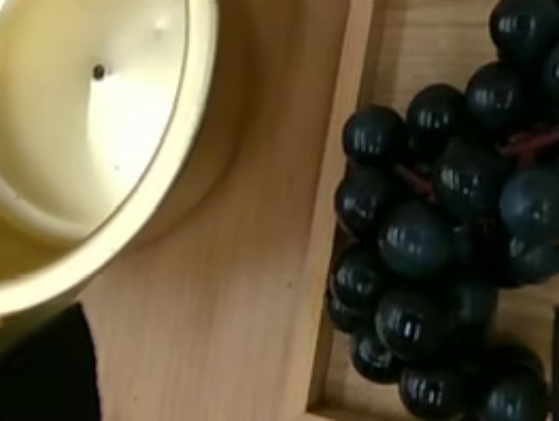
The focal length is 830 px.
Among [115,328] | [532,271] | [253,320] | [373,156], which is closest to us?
[532,271]

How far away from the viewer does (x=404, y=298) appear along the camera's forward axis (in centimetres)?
22.2

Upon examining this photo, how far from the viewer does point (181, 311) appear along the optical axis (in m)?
0.319

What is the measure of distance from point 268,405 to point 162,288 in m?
0.059

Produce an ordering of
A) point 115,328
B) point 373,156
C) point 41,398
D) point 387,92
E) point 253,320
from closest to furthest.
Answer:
point 41,398
point 373,156
point 387,92
point 253,320
point 115,328

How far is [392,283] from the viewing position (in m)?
0.230

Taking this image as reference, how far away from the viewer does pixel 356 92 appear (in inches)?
10.50

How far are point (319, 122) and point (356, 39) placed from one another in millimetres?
41

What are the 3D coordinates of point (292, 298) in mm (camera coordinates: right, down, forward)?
(5, 31, 301)

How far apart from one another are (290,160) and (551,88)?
0.369ft

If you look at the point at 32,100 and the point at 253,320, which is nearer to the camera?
the point at 253,320

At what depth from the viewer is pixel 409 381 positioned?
0.757 ft

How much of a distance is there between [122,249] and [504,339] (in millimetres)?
120

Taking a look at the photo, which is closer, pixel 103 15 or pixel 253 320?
pixel 253 320

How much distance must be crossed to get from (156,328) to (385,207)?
123 mm

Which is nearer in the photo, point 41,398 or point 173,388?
point 41,398

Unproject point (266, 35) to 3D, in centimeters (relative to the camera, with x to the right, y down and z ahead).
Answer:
(-0.5, -6.5, 30.7)

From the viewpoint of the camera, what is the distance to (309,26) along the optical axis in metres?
0.300

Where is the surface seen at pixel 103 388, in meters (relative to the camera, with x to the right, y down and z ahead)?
(-0.064, 0.065, 0.331)

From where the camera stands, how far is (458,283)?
0.746 ft

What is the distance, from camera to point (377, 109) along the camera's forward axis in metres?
0.249

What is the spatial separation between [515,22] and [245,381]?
16.2 cm

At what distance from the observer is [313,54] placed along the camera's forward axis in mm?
299
